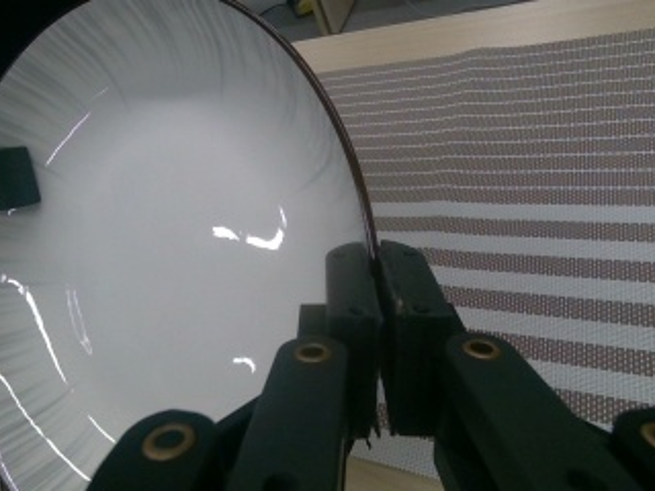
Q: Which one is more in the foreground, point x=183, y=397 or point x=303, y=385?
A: It's point x=303, y=385.
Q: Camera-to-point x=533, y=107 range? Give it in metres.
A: It's about 0.295 metres away.
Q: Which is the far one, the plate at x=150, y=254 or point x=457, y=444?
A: The plate at x=150, y=254.
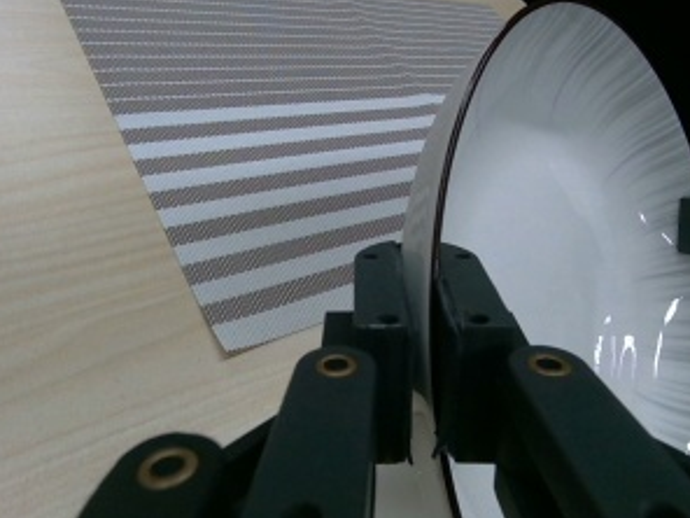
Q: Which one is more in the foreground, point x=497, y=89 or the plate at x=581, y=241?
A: It's point x=497, y=89.
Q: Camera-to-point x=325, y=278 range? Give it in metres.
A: It's about 0.258 metres away.
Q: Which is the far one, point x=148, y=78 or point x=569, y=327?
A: Point x=148, y=78.
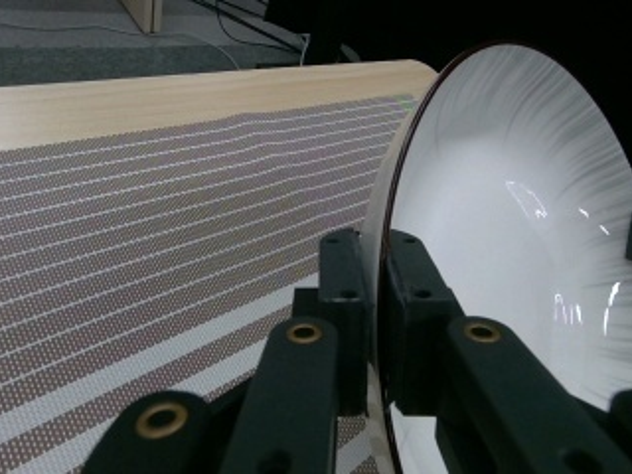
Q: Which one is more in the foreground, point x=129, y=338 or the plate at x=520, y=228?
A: It's the plate at x=520, y=228.
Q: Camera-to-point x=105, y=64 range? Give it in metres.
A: It's about 1.356 metres away.
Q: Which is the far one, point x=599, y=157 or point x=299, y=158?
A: Point x=299, y=158.
